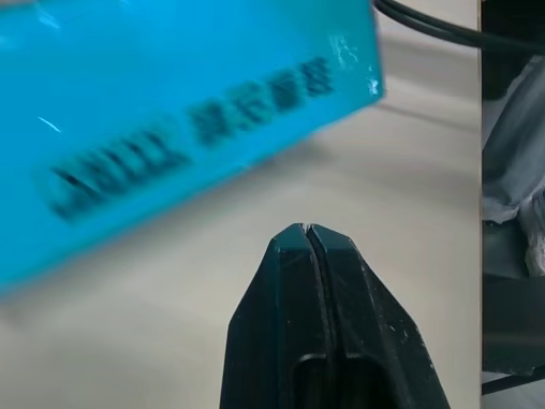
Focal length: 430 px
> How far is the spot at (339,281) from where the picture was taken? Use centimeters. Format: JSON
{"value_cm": 7}
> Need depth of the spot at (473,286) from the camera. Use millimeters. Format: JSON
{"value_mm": 240}
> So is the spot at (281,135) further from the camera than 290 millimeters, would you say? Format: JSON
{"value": false}
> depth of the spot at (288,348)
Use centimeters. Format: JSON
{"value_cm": 6}
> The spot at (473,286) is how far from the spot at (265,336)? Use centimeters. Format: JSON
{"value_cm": 21}
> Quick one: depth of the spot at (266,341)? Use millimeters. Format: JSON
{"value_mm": 64}
